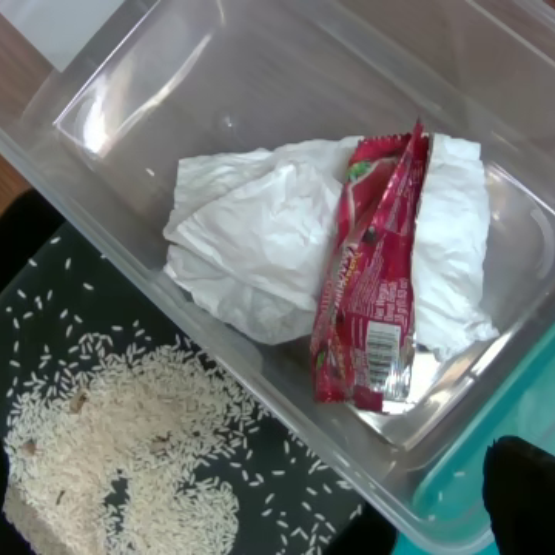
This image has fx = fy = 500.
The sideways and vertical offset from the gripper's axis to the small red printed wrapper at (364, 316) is 0.056m right and 0.050m down.
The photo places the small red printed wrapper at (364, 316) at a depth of 0.240m.
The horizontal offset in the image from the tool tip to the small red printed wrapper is 0.056m right.
